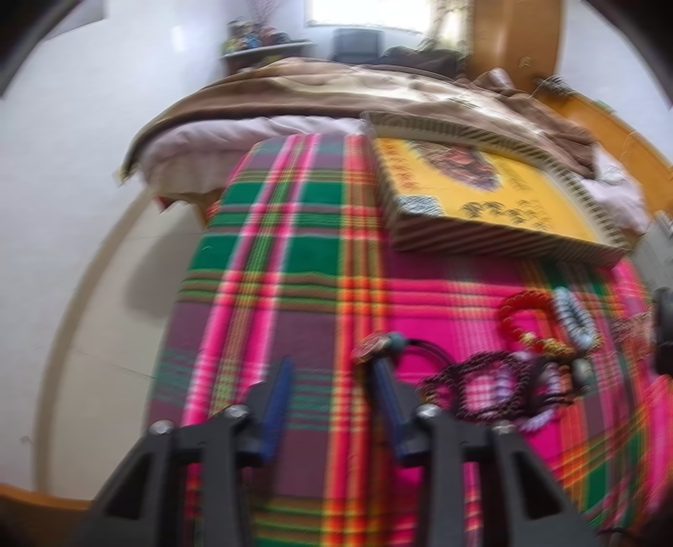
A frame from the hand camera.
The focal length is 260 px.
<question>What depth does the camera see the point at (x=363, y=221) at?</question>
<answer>approximately 19 cm</answer>
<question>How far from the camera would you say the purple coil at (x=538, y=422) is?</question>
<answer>approximately 10 cm</answer>
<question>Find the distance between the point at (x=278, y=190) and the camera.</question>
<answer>approximately 22 cm</answer>
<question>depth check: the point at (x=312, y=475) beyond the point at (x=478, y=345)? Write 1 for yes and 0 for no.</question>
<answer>0</answer>
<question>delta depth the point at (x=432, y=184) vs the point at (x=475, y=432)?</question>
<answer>approximately 16 cm</answer>
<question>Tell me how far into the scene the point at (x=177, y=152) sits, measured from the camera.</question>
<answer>approximately 44 cm</answer>
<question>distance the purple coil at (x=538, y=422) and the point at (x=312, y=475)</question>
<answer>approximately 13 cm</answer>
